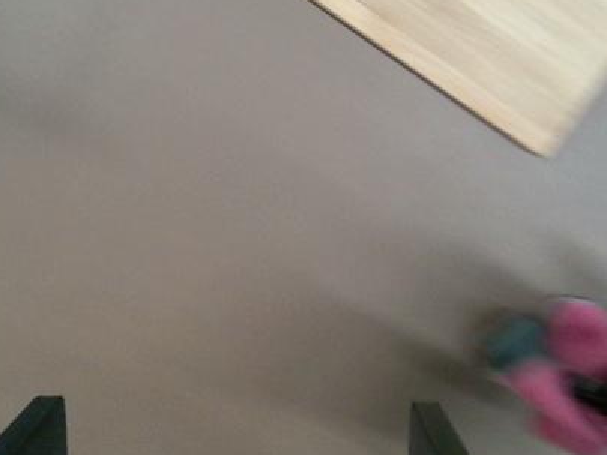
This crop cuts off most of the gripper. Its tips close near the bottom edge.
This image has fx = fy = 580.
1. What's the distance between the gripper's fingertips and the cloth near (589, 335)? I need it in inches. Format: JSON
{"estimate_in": 16.8}
